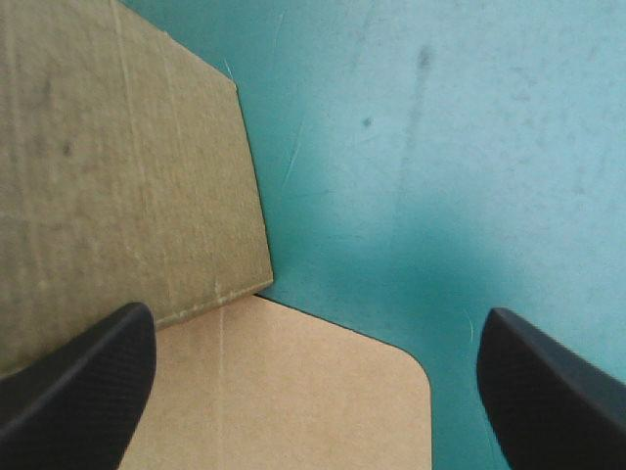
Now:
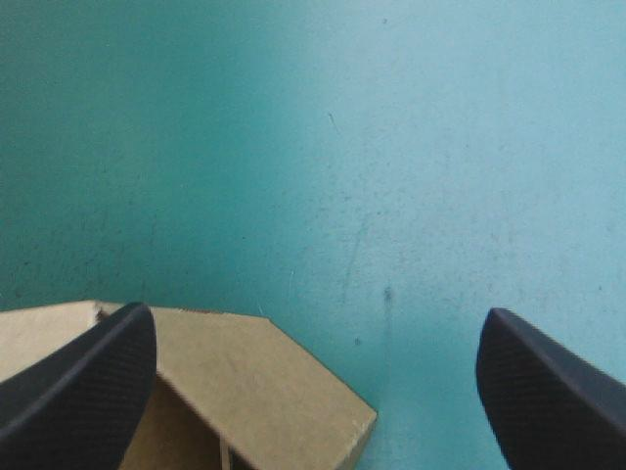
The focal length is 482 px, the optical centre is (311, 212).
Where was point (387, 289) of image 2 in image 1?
[426, 49]
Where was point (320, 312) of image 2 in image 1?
[316, 79]
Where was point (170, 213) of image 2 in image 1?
out of view
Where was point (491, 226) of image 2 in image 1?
out of view
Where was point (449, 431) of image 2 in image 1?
[484, 257]
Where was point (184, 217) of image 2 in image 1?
out of view
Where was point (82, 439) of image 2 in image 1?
on the gripper
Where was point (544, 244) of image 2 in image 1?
out of view
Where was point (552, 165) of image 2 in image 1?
out of view
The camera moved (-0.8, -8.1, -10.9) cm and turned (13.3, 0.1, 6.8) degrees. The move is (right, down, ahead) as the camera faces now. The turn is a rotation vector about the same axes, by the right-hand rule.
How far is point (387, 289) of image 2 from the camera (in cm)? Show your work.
Match in image 1: (426, 49)
Lens distortion: small
Without the rotation = (426, 49) rotated by (-13.3, -0.1, -6.8) degrees = (407, 155)
Shift in y = 155 − 289 = -134 px
Pixels from centre = 155 − 212 = -57 px
Depth = (focal length × move down − pixels from centre × move ahead) / shift = (482 × (-8.1) − (-57) × (-10.9)) / (-134) = (-3904.2 − 621.3) / (-134) = -4525.5 / (-134) = 33.8 cm
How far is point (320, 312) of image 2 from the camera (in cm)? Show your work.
Match in image 1: (316, 79)
Lens distortion: small
Without the rotation = (316, 79) rotated by (-13.3, -0.1, -6.8) degrees = (306, 194)
Shift in y = 194 − 312 = -118 px
Pixels from centre = 194 − 212 = -18 px
Depth = (focal length × move down − pixels from centre × move ahead) / shift = (482 × (-8.1) − (-18) × (-10.9)) / (-118) = (-3904.2 − 196.2) / (-118) = -4100.4 / (-118) = 34.7 cm
